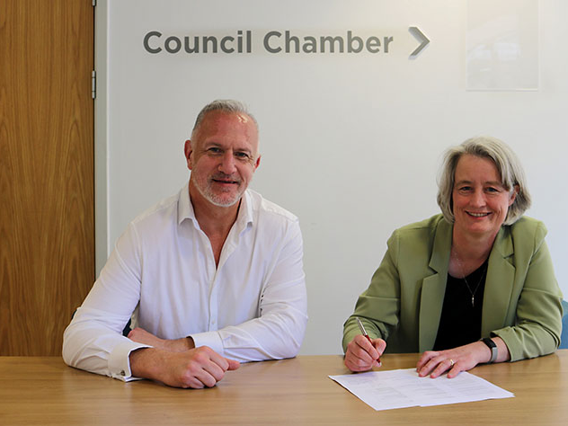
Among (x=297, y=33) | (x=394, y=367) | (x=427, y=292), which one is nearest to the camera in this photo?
(x=394, y=367)

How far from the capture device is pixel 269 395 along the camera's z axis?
5.78 ft

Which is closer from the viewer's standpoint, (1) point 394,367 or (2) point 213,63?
(1) point 394,367

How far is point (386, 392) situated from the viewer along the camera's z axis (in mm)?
1769

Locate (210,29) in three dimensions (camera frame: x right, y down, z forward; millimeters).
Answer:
(-376, -949, 3625)

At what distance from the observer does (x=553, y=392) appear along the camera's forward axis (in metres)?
1.76

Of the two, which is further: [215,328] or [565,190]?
[565,190]

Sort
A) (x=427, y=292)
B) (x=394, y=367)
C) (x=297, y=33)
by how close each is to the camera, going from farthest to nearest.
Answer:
(x=297, y=33) → (x=427, y=292) → (x=394, y=367)

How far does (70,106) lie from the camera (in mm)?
3666

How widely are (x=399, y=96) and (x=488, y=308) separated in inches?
63.1

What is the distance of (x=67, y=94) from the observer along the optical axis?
144 inches

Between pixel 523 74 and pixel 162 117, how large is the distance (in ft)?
6.29

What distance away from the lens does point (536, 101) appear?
3638 mm

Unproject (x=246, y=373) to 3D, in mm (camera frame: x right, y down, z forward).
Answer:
(-105, 455, 1983)

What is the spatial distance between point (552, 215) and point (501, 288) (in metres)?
1.55

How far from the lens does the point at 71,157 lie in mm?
3678

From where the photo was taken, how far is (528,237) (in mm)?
2400

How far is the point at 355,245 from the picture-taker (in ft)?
12.1

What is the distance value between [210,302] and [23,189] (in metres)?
1.79

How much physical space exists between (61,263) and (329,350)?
1.48m

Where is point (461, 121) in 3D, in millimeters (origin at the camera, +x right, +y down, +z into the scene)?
(943, -485, 3646)

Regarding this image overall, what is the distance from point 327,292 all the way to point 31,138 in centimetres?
173
